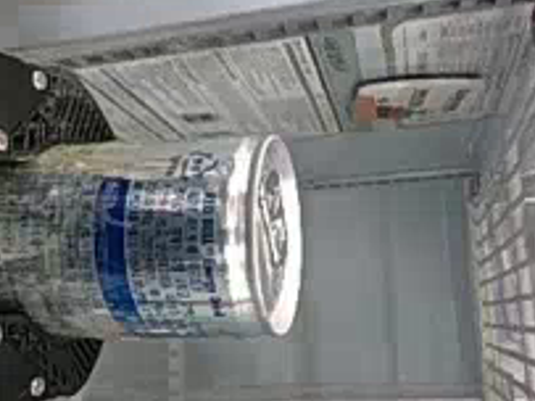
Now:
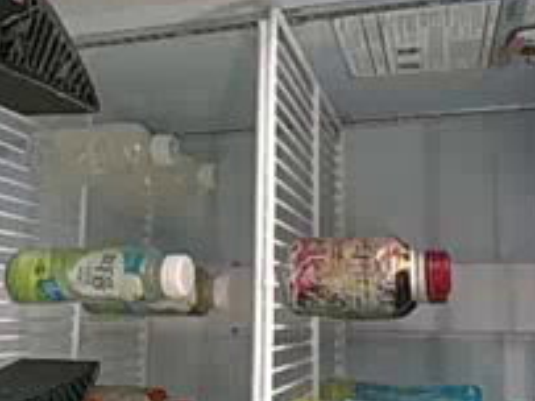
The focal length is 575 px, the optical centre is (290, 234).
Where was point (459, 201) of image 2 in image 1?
[341, 306]
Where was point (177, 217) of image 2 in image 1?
out of view
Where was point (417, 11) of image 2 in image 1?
[167, 60]
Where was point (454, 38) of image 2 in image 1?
[262, 97]
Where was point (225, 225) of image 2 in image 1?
hidden
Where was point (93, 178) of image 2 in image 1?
out of view
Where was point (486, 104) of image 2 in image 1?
[364, 174]
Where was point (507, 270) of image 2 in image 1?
out of view
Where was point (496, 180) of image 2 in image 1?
[389, 276]
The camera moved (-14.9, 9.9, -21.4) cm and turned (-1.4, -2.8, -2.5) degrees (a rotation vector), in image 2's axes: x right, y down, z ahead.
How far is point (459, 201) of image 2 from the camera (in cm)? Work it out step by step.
Match in image 1: (341, 306)
Lens distortion: small
Without the rotation = (341, 306) rotated by (1.4, 2.8, 2.5) degrees = (366, 295)
Disparity in y = 295 - 201 = 94 px
Pixels from centre = 295 - 234 = 61 px
Depth = (focal length * move down - pixels from centre * move ahead) / disparity = (575 * 9.9 - 61 * (-21.4)) / 94 = (5692.5 - (-1305.4)) / 94 = 6997.9 / 94 = 74.4 cm
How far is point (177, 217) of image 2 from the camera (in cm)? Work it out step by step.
Match in image 1: out of view, so can't triangulate
Depth: about 83.5 cm
